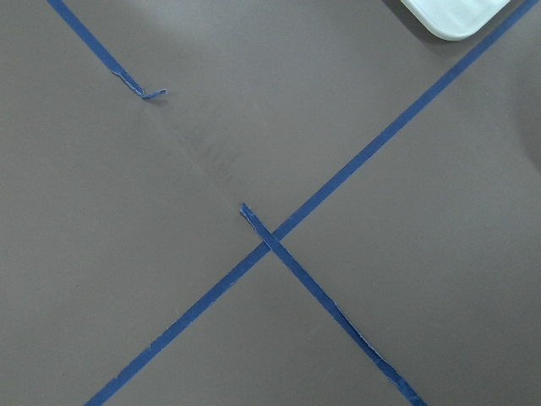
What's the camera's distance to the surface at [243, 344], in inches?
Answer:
13.0
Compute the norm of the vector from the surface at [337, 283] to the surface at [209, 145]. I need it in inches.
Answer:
6.5
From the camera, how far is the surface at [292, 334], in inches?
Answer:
13.2
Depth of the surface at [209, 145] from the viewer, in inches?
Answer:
13.7
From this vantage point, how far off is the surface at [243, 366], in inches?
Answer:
12.9
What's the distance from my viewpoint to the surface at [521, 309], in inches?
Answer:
13.9
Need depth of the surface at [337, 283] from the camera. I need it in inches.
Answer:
13.5
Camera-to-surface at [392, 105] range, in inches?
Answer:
14.4
